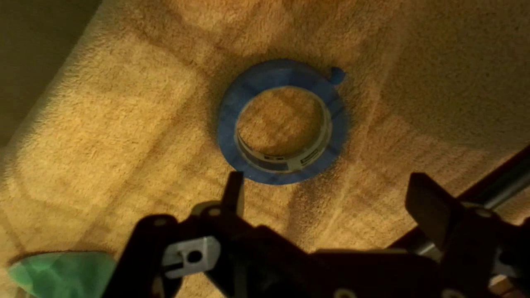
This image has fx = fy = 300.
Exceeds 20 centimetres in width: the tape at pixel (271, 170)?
No.

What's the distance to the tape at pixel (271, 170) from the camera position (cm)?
27.7 centimetres.

